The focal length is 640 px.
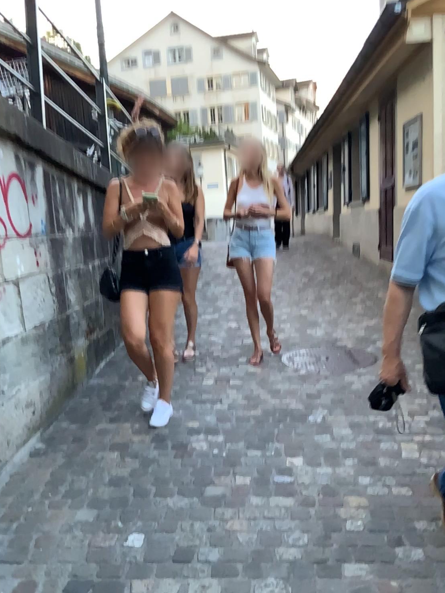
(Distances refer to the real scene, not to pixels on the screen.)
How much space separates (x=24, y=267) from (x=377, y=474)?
6.84 feet

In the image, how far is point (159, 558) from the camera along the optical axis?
2.31 metres

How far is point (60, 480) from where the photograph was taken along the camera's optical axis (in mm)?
2999

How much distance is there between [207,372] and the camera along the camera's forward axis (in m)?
4.70

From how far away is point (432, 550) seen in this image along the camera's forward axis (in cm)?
232

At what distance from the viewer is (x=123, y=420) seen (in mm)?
3775

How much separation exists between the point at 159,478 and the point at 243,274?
2.21m

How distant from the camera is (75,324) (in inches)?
173

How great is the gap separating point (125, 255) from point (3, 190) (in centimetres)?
75

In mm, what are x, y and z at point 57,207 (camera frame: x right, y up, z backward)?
(-1055, 564, -4107)

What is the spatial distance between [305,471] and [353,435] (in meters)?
0.53

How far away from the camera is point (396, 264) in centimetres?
207

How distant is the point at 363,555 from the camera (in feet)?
7.54

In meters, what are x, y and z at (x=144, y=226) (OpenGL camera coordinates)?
(-0.43, 0.39, -3.57)

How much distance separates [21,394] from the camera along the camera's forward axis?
128 inches

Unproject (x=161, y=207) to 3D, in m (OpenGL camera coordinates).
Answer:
(-0.34, 0.50, -3.63)

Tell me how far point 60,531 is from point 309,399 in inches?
77.5
